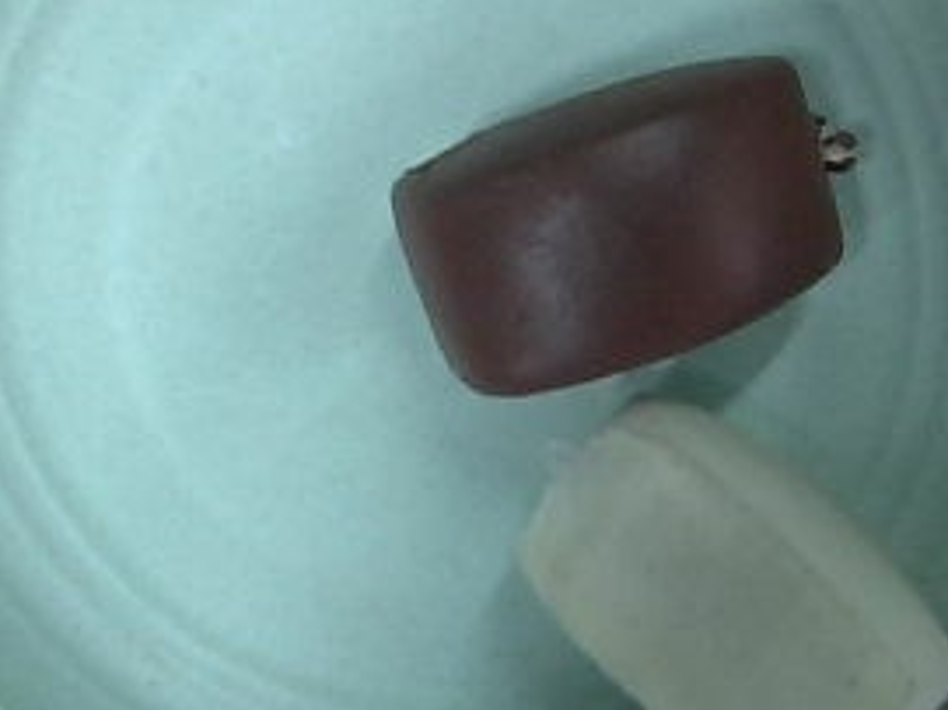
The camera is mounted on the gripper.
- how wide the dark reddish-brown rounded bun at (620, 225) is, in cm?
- 3.9 centimetres
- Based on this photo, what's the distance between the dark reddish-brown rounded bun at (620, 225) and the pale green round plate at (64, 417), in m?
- 0.108 metres
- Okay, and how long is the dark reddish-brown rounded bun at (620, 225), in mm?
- 67 millimetres
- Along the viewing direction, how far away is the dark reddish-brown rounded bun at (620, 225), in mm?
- 216 millimetres
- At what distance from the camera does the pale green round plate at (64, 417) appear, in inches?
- 10.5 inches
